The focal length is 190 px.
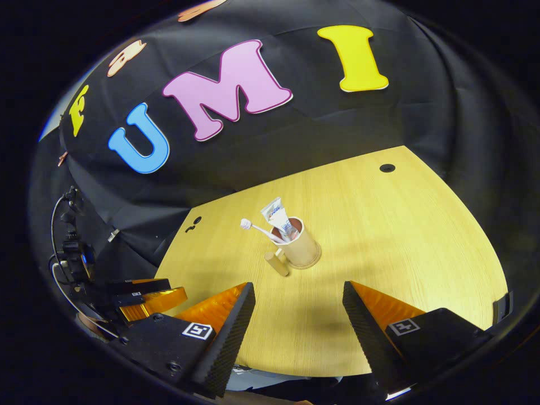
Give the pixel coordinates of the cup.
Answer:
[302,248]

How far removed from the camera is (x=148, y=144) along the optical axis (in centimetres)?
57.0

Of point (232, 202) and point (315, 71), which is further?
point (232, 202)

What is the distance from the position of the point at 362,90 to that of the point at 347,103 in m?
0.071

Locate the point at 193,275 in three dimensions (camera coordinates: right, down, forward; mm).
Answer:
(-271, 276, 533)

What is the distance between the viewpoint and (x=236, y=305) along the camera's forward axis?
0.105 metres

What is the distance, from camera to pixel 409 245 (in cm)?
27.1

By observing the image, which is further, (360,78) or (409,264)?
(360,78)

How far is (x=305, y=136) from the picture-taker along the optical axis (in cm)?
55.6

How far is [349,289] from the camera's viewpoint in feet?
0.390

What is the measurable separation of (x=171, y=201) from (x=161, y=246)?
37.6cm

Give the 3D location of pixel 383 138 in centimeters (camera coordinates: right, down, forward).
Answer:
(39.3, -26.5, 50.9)

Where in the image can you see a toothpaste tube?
(277,215)

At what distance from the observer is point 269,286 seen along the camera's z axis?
371 millimetres

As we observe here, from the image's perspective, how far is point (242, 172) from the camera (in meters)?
0.706

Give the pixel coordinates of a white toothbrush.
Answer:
[248, 224]

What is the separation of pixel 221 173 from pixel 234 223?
0.789 ft

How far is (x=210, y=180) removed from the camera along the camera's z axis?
29.29 inches

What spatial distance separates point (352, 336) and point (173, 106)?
82.1 centimetres

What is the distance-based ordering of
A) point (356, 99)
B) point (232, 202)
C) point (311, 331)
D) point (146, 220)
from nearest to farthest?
1. point (311, 331)
2. point (356, 99)
3. point (232, 202)
4. point (146, 220)
